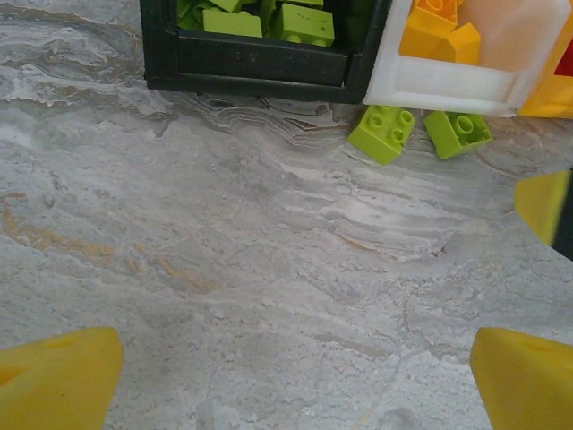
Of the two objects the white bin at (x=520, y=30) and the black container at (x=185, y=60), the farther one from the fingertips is the white bin.
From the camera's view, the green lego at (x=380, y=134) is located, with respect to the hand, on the right.
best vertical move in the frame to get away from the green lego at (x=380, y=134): down
